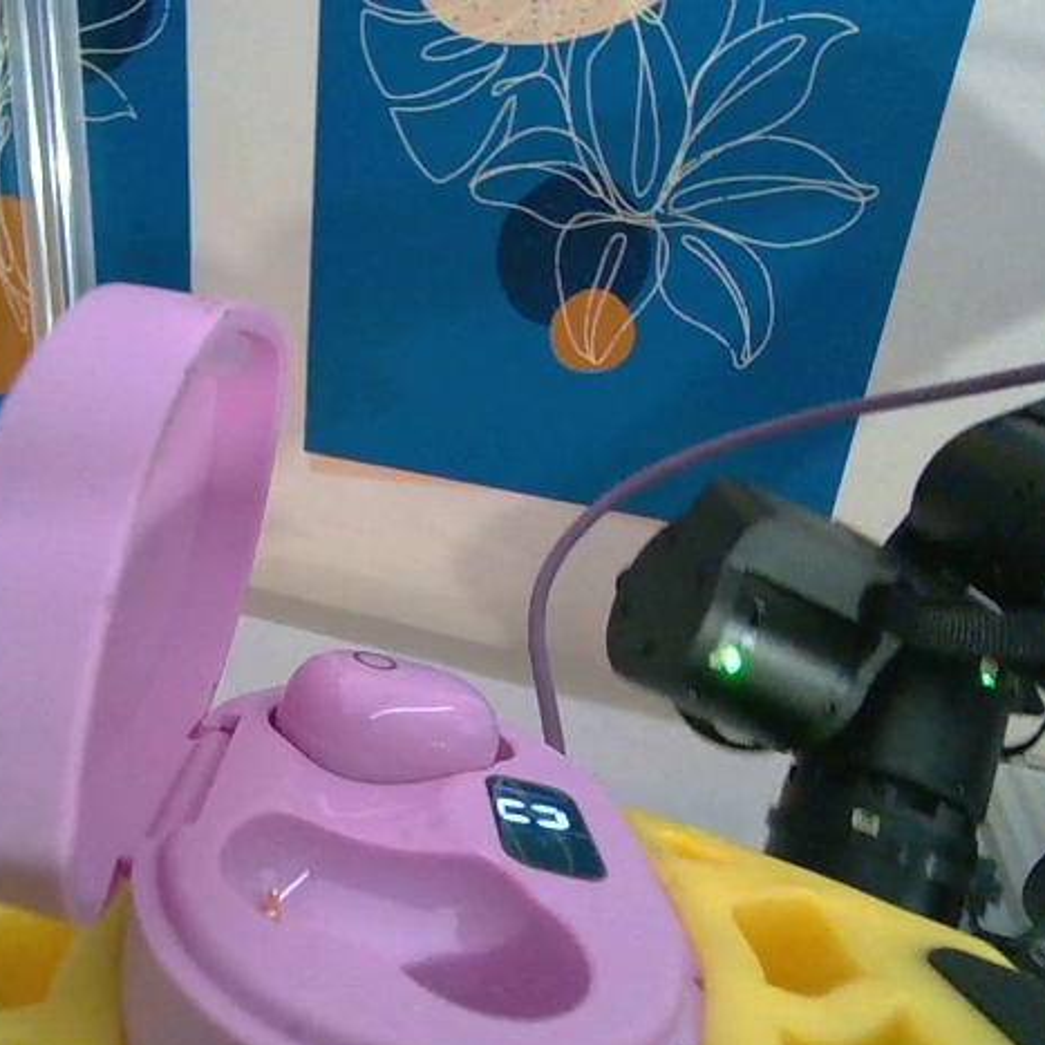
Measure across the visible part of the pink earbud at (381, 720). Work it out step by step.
Actual size ≈ 2.1 cm
Edges: (282, 697), (497, 748)
Apparent size = sqrt((497 - 282)^2 + (748 - 697)^2) = 221 px
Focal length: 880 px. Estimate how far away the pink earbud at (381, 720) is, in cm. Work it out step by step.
Depth = focal length * actual size / apparent size = 880 * 2.1 / 221 = 8.4 cm
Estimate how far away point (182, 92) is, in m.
0.690
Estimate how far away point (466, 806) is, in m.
0.071
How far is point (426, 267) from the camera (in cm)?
67.1
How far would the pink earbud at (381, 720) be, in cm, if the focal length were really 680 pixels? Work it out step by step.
Depth = focal length * actual size / apparent size = 680 * 2.1 / 221 = 6.5 cm
